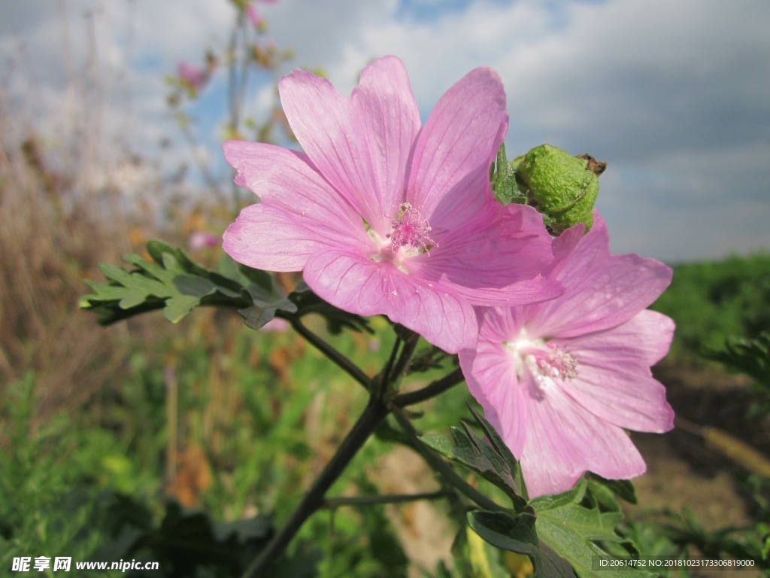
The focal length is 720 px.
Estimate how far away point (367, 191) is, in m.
0.125
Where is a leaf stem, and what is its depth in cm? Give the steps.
Pixel: (444, 466)
Endpoints: (392, 414), (504, 511)
Size in the image = sqrt((504 - 392)^2 + (511 - 414)^2) = 148 px
True size: about 2.2 cm
Depth = focal length * true size / size in the image = 720 * 2.2 / 148 = 10.7 cm
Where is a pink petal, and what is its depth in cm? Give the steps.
Pixel: (357, 135)
Endpoints: (310, 73), (395, 212)
Size in the image = sqrt((395 - 310)^2 + (212 - 73)^2) = 163 px
True size: about 2.7 cm
Depth = focal length * true size / size in the image = 720 * 2.7 / 163 = 11.9 cm
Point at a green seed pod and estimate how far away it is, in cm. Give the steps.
Pixel: (559, 185)
Endpoints: (524, 154), (592, 215)
Size in the image = sqrt((592 - 524)^2 + (215 - 154)^2) = 91 px
True size: about 1.4 cm
Depth = focal length * true size / size in the image = 720 * 1.4 / 91 = 11.1 cm
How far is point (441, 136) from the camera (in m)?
0.119
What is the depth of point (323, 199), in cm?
11.7
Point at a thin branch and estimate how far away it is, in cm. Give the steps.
Pixel: (381, 500)
Endpoints: (324, 503), (447, 494)
Size in the image = sqrt((447 - 324)^2 + (503 - 494)^2) = 123 px
True size: about 2.2 cm
Depth = focal length * true size / size in the image = 720 * 2.2 / 123 = 12.9 cm
